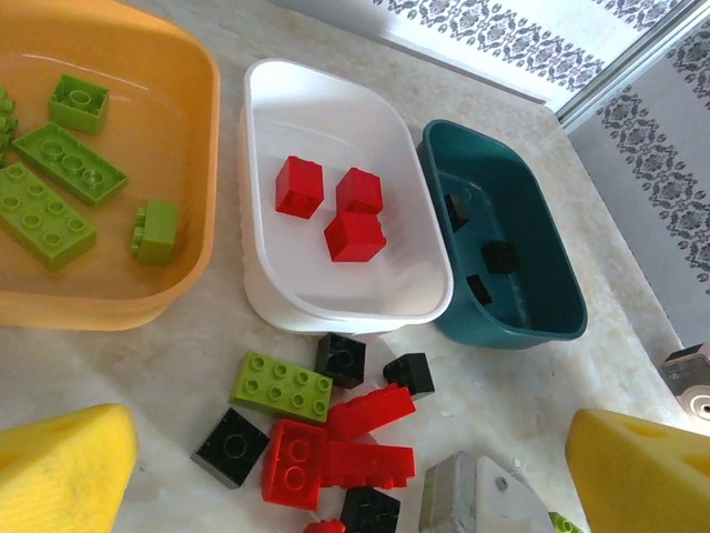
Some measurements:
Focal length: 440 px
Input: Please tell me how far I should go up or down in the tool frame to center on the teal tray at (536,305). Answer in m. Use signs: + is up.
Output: -0.167
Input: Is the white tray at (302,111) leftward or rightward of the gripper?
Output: left
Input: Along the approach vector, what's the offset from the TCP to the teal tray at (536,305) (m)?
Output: 0.334
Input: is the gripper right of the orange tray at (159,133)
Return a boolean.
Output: True
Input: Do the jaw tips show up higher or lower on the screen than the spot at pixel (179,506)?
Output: Higher
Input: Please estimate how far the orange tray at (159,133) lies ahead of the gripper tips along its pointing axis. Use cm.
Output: 29.4
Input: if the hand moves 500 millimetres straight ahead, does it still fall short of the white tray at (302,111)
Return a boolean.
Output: False
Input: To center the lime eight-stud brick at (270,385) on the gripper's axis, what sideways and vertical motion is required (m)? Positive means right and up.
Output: (-0.052, -0.120)
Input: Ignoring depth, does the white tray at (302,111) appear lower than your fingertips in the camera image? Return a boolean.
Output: False
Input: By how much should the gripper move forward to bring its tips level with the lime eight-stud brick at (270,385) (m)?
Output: 0.152
